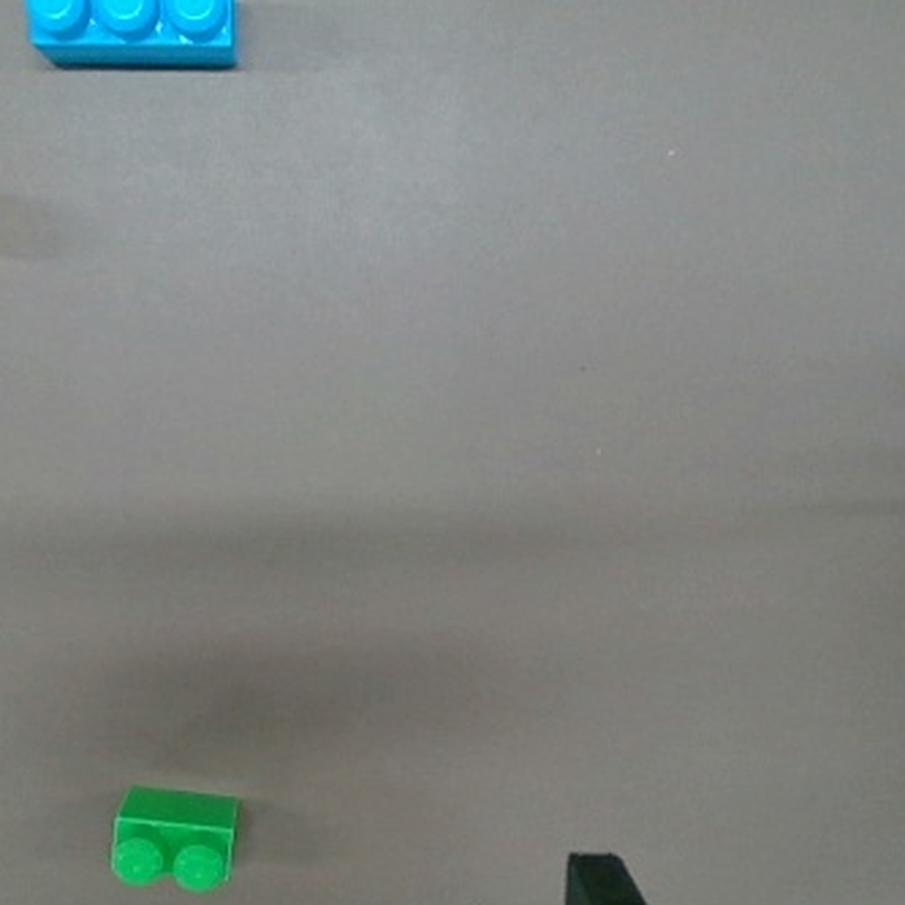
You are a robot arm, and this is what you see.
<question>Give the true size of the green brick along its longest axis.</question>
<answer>6.4 centimetres</answer>
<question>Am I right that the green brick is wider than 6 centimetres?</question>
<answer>no</answer>
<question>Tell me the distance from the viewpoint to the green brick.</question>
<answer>55.9 centimetres</answer>
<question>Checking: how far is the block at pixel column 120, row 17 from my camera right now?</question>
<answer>47.0 centimetres</answer>
